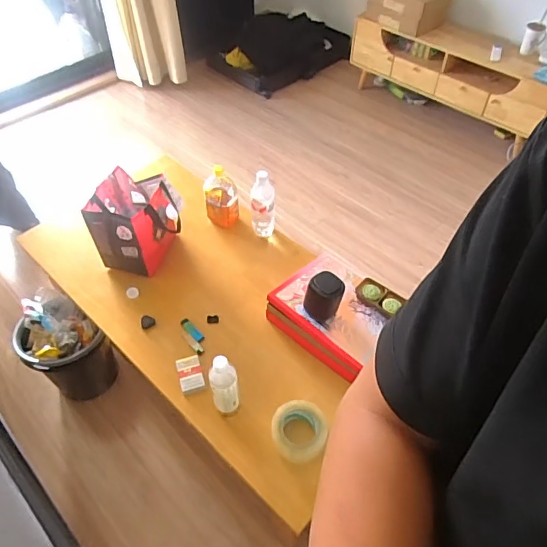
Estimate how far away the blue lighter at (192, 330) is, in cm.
121.8
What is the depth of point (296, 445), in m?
0.997
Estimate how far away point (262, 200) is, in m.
1.349
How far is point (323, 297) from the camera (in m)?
1.085
